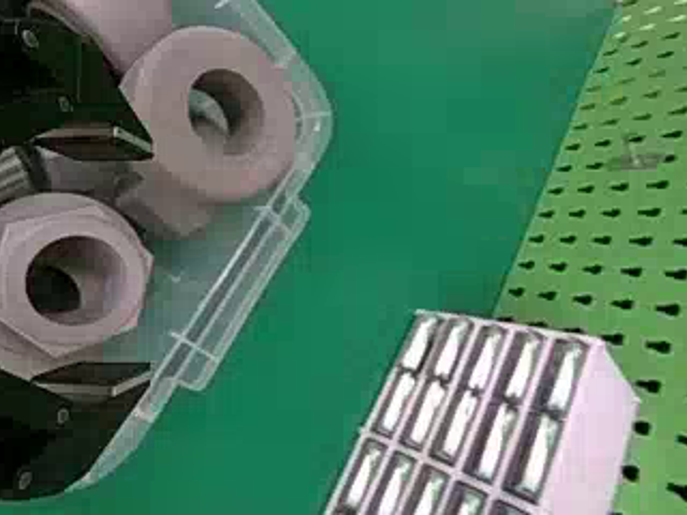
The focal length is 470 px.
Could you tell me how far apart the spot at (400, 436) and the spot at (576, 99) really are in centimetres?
I'd say 71.4 cm.
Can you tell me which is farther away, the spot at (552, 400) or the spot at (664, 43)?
The spot at (664, 43) is deeper.
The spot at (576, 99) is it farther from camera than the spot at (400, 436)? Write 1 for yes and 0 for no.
1
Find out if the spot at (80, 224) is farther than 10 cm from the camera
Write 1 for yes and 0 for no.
1
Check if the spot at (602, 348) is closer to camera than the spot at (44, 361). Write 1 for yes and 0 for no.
0
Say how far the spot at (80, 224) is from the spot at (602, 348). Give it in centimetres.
44.0 cm
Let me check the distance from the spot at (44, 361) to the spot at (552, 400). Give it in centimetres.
Estimated: 40.1 cm.
